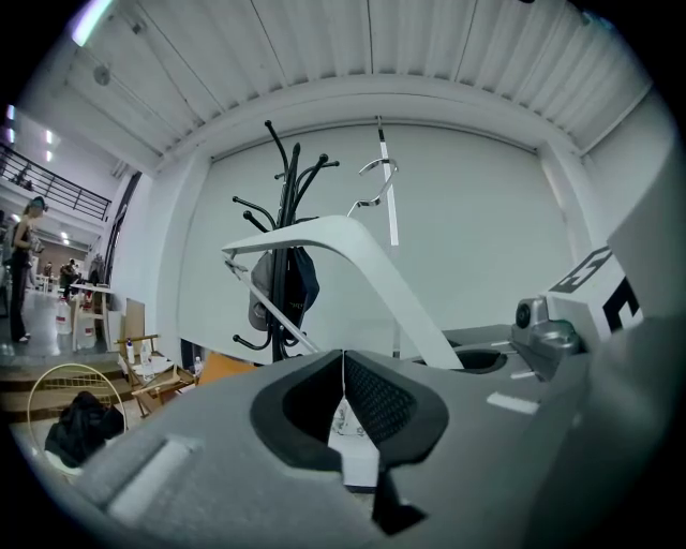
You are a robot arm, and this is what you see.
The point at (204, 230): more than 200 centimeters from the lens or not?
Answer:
No.
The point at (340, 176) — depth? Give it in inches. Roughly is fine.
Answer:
40 inches.
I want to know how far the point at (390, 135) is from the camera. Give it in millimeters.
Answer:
1018 millimeters.
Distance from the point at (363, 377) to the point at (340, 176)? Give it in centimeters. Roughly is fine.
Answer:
117 centimeters.
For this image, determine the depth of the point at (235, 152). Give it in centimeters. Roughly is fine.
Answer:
126 centimeters.
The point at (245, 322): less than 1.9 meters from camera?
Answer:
Yes.
